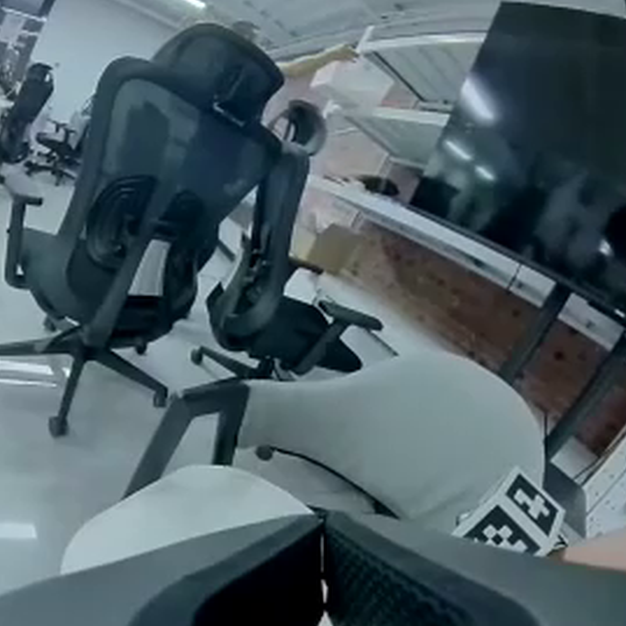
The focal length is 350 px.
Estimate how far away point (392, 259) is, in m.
2.208
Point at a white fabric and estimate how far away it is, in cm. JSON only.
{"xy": [427, 429], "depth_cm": 52.8}
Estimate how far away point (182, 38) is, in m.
0.568
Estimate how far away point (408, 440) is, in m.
0.537
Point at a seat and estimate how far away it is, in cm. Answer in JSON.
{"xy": [178, 147], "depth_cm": 73.5}
